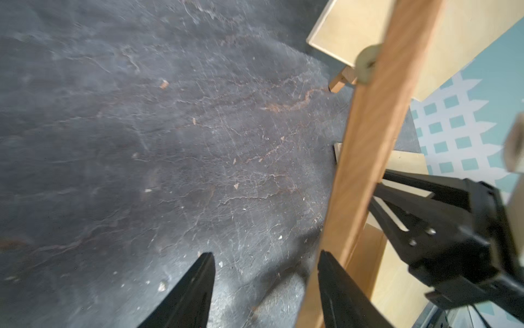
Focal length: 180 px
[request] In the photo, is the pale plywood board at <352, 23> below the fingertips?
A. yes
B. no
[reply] B. no
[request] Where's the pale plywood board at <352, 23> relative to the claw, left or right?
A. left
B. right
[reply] B. right
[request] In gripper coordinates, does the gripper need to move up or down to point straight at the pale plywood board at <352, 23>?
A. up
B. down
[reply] A. up
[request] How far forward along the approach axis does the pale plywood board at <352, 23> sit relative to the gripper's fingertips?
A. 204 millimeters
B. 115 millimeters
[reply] A. 204 millimeters
